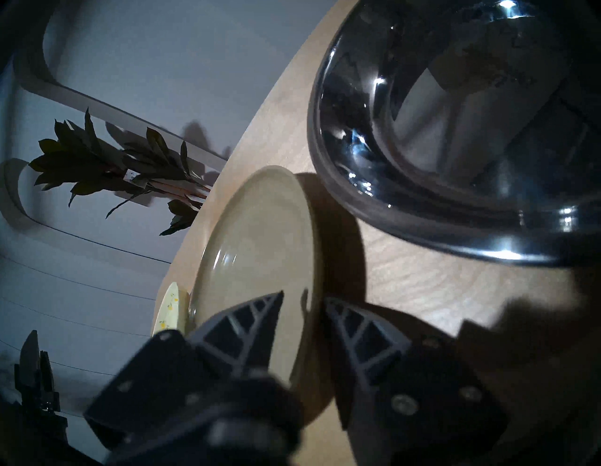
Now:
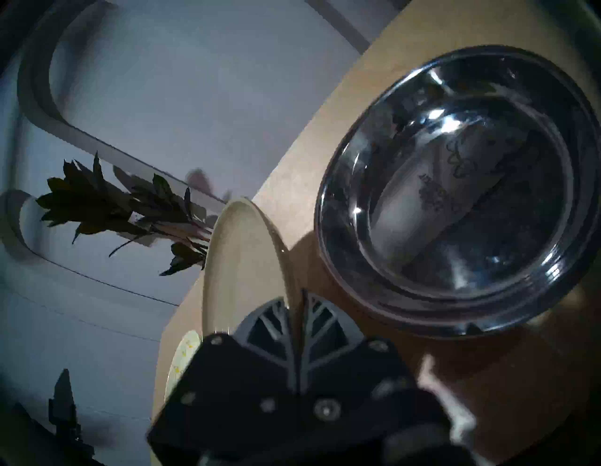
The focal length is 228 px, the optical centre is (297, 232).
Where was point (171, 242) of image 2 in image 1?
[169, 199]
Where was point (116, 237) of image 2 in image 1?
[113, 196]
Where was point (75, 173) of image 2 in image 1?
[67, 133]
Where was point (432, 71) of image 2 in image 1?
out of view
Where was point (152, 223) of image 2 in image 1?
[148, 180]
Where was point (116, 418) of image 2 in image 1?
hidden
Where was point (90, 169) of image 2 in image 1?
[82, 127]
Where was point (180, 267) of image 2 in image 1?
[180, 226]
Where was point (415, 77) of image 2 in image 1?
out of view
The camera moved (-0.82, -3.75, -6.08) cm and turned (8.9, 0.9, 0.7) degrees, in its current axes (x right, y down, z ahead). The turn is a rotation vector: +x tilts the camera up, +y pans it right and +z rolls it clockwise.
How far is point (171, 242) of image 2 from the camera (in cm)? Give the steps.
Same point in image 1: (169, 199)
Lens distortion: small
With the camera's turn undone = (169, 199) rotated by (-8.9, -0.9, -0.7) degrees = (165, 236)
Disparity in x = 165 − 171 = -6 px, too small to triangulate
Depth by eye ≈ 158.9 cm
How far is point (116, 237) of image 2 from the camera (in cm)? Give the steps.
Same point in image 1: (113, 196)
Lens distortion: too large to triangulate
Depth by eye ≈ 150.8 cm
